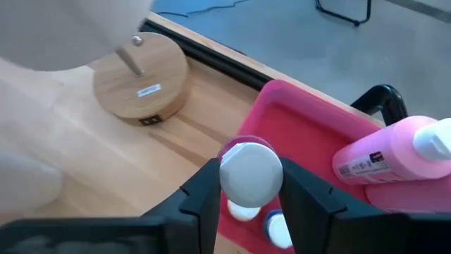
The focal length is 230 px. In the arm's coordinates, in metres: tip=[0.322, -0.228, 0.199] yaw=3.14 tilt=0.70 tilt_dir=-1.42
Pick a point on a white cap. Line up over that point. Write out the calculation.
White cap: at (433, 135)
Going straight down, the gripper lands at: (251, 165)
Error right in the image ≈ 0.128 m
Error up in the image ≈ 0.029 m
Image right, in the arm's axes = (cos(yaw), sin(yaw)) = (cos(3.14), sin(3.14)) = (-1.000, 0.002)
Image up, in the arm's axes = (-sin(yaw), cos(yaw)) = (-0.002, -1.000)
Move = error right · image right + error up · image up = 0.128 · (-1.000, 0.002) + 0.029 · (-0.002, -1.000) = (-0.128, -0.029) m
Target = tip + move = (0.322, -0.228) + (-0.128, -0.029) = (0.194, -0.257) m
Length of the move = √((-0.128)² + (-0.029)²) = 0.131 m
Lined up before moving (within 0.02 m)? 0.131 ≥ 0.02, so no
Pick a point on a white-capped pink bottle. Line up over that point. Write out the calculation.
White-capped pink bottle: at (403, 154)
Going straight down, the gripper lands at: (251, 165)
Error right in the image ≈ 0.115 m
Error up in the image ≈ 0.019 m
Image right, in the arm's axes = (cos(yaw), sin(yaw)) = (cos(3.14), sin(3.14)) = (-1.000, 0.002)
Image up, in the arm's axes = (-sin(yaw), cos(yaw)) = (-0.002, -1.000)
Move = error right · image right + error up · image up = 0.115 · (-1.000, 0.002) + 0.019 · (-0.002, -1.000) = (-0.115, -0.019) m
Target = tip + move = (0.322, -0.228) + (-0.115, -0.019) = (0.207, -0.247) m
Length of the move = √((-0.115)² + (-0.019)²) = 0.117 m
Lined up before moving (within 0.02 m)? 0.117 ≥ 0.02, so no
